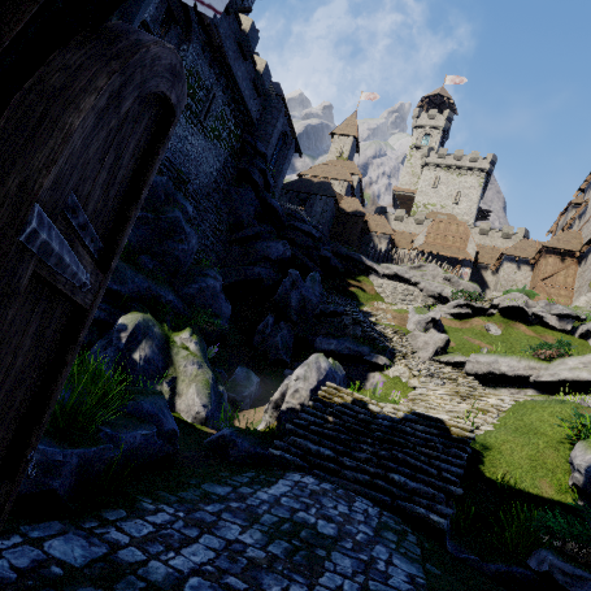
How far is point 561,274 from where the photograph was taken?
39.6 m

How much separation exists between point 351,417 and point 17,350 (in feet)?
31.1

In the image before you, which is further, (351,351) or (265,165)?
(265,165)

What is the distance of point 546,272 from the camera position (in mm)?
39965

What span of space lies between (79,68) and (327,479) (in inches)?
312

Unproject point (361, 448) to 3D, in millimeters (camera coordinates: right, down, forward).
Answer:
(1459, 3406, 9042)

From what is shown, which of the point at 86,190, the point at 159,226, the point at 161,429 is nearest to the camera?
the point at 86,190

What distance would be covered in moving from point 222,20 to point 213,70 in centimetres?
259

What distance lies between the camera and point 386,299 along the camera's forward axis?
3631cm

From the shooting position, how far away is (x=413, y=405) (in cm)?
1546

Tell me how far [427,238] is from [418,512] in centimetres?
4285

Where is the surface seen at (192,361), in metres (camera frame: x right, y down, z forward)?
(-3.48, 2.26, 13.83)

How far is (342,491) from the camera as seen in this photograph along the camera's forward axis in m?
7.17

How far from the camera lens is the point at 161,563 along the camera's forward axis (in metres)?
3.55

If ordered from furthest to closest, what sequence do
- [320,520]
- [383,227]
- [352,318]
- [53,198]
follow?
[383,227] > [352,318] > [320,520] > [53,198]

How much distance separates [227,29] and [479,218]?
60.4m

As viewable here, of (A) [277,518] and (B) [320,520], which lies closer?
(A) [277,518]

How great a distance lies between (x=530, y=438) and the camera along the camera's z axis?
1132 cm

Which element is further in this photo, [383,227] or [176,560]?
[383,227]

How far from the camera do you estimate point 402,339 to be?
78.9 feet

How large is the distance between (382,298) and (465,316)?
876 centimetres

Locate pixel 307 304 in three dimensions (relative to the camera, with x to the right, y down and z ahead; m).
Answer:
(0.72, 0.64, 26.54)

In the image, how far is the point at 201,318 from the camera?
1811 cm
